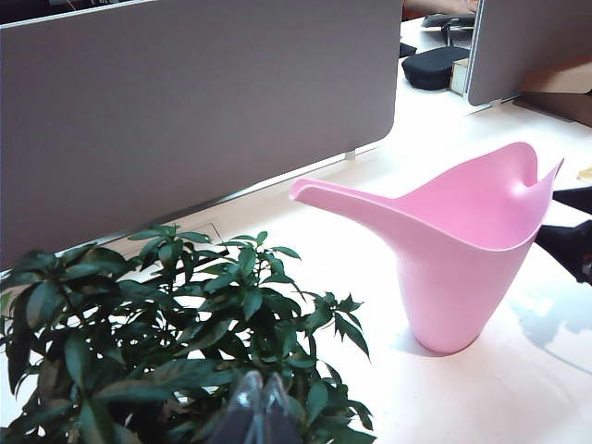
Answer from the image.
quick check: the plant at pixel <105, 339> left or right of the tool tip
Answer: left
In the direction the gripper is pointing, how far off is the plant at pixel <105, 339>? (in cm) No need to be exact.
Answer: 7
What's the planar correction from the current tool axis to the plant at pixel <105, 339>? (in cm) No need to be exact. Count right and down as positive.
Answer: [-8, 6]
